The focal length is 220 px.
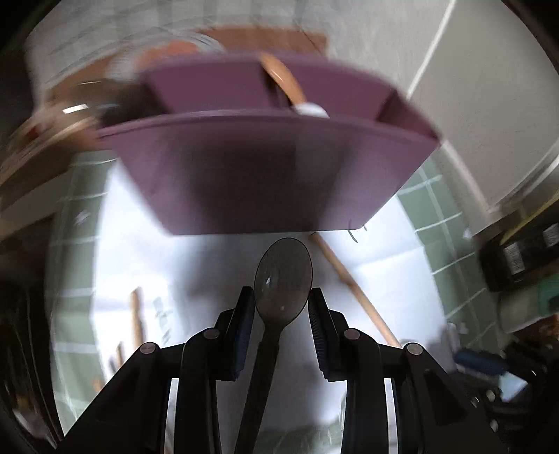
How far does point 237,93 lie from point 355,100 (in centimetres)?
8.5

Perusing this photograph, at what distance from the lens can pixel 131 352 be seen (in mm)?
114

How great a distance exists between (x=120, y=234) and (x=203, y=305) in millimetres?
103

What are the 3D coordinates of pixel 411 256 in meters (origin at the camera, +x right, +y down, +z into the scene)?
(0.131, 0.021, 0.187)

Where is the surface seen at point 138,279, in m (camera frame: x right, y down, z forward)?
(-0.112, 0.035, 0.141)

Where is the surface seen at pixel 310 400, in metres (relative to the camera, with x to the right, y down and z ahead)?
(0.022, 0.120, 0.122)

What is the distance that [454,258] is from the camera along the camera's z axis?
18.9cm

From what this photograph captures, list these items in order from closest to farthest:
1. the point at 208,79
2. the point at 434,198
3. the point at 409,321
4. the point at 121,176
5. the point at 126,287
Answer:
the point at 208,79
the point at 126,287
the point at 409,321
the point at 121,176
the point at 434,198

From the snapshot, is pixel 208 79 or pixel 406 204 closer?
pixel 208 79

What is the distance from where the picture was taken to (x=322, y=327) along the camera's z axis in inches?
3.43

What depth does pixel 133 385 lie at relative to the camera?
0.046m

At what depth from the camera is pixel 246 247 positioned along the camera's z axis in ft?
0.551

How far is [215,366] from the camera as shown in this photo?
2.57 inches

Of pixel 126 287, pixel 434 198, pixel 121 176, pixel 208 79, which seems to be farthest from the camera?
pixel 434 198

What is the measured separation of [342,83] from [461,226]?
21.1 cm

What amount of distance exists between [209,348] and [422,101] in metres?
0.364

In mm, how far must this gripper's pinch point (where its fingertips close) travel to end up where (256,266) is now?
38

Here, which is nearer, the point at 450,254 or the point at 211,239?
the point at 211,239

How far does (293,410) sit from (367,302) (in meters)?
0.102

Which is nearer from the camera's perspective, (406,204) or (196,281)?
(196,281)

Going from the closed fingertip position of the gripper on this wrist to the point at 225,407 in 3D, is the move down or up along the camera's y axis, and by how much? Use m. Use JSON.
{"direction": "down", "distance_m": 0.086}

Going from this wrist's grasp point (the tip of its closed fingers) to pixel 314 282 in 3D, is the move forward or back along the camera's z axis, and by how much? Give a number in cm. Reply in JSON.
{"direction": "forward", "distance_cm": 3.2}

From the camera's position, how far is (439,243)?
7.71 inches

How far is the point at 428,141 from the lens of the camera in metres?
0.085

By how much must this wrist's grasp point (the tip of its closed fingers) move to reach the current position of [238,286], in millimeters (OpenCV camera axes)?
(-30, 3, 23)

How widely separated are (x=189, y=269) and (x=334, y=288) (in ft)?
0.373

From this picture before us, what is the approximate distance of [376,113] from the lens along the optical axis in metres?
0.141
